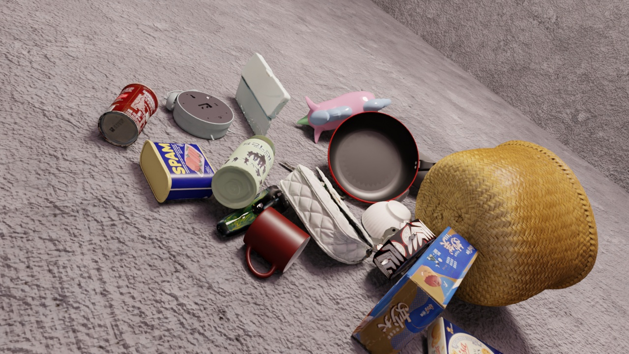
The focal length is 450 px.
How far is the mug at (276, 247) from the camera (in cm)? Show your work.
Edges: (290, 220), (251, 272)
True span parallel to the image plane: about 10.4 cm
Span in the image = sqrt((290 - 251)^2 + (272 - 220)^2) = 65 px
Distance from the camera = focal length * true span / span in the image = 450 * 10.4 / 65 = 72.0 cm
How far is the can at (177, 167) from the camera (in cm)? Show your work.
Edges: (142, 171), (214, 171)
True span parallel to the image plane: about 12.4 cm
Span in the image = 214 - 142 = 72 px
Distance from the camera = focal length * true span / span in the image = 450 * 12.4 / 72 = 77.5 cm
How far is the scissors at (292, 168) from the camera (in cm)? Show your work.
Edges: (279, 161), (347, 197)
True span parallel to the image plane: about 16.7 cm
Span in the image = sqrt((347 - 279)^2 + (197 - 161)^2) = 77 px
Distance from the camera = focal length * true span / span in the image = 450 * 16.7 / 77 = 97.6 cm
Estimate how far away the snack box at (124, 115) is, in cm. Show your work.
Edges: (150, 88), (107, 141)
True span parallel to the image plane: about 12.4 cm
Span in the image = sqrt((150 - 107)^2 + (141 - 88)^2) = 68 px
Distance from the camera = focal length * true span / span in the image = 450 * 12.4 / 68 = 82.1 cm
